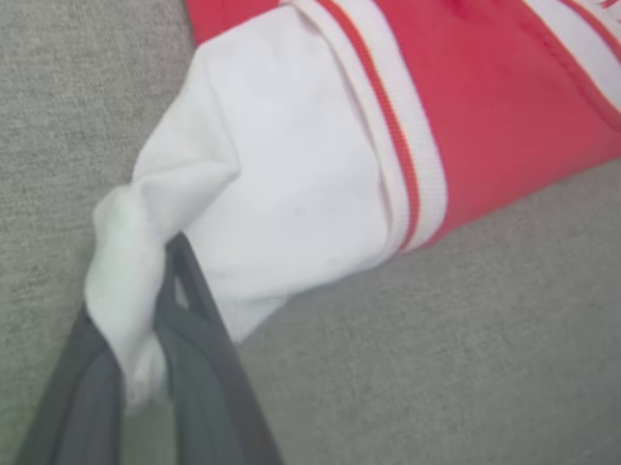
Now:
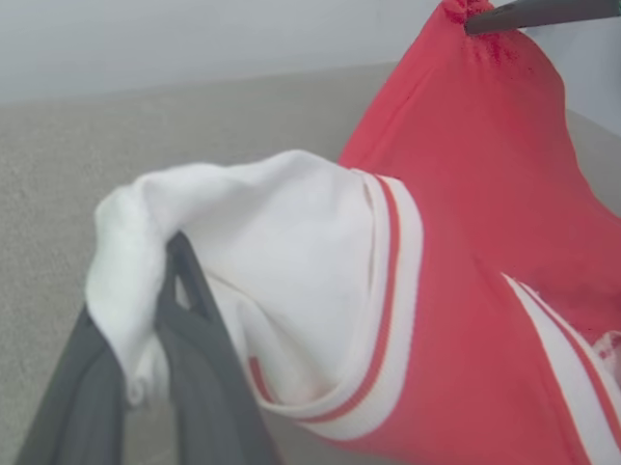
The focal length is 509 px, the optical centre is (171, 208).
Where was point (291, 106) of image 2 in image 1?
out of view
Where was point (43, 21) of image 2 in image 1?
out of view
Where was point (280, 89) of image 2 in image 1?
out of view
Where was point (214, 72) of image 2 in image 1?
out of view
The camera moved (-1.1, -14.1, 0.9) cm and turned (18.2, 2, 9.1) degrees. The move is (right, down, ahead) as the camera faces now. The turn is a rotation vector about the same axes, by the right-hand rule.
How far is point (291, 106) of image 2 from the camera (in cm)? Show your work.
In image 1: out of view, so can't triangulate
Depth: about 43.7 cm
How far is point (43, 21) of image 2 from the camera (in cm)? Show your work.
In image 1: out of view, so can't triangulate
Depth: about 52.7 cm
